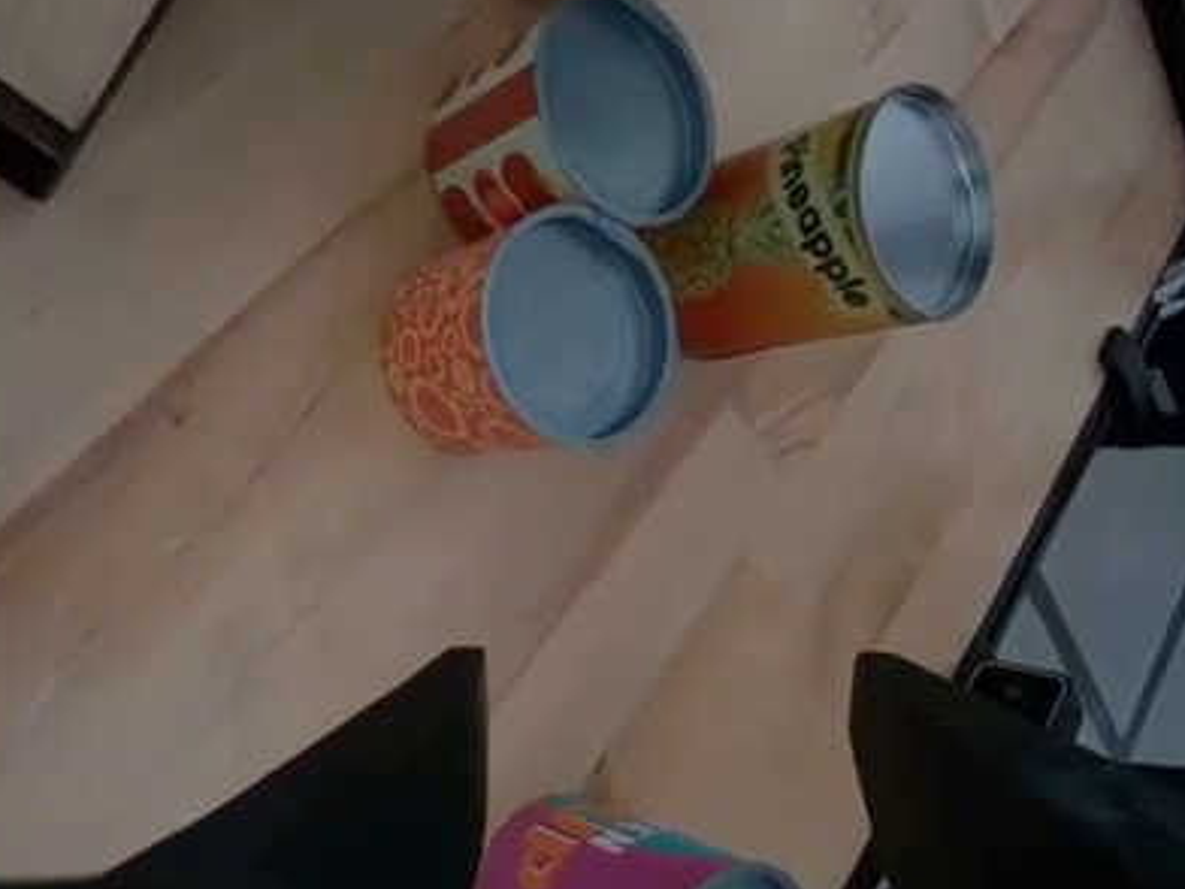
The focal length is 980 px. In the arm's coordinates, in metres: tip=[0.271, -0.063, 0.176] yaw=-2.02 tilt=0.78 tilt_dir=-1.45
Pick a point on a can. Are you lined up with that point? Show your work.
Can: at (832, 246)
Where the gripper would land, going straight down: (173, 626)
Offset right in the picture: about 0.149 m
Offset up in the picture: about 0.105 m
Picture right, in the arm's axes = (cos(yaw), sin(yaw)) = (cos(-2.02), sin(-2.02)) = (-0.434, -0.901)
Picture up, in the arm's axes = (-sin(yaw), cos(yaw)) = (0.901, -0.434)
Move = offset right * picture right + offset up * picture up = 0.149 * (-0.434, -0.901) + 0.105 * (0.901, -0.434) = (0.030, -0.180) m
Goal = tip + move = (0.271, -0.063) + (0.030, -0.180) = (0.301, -0.243) m
Distance to move = sqrt(0.030^2 + (-0.180)^2) = 0.182 m
Lined up (within 0.02 m)? 0.182 >= 0.02, so no
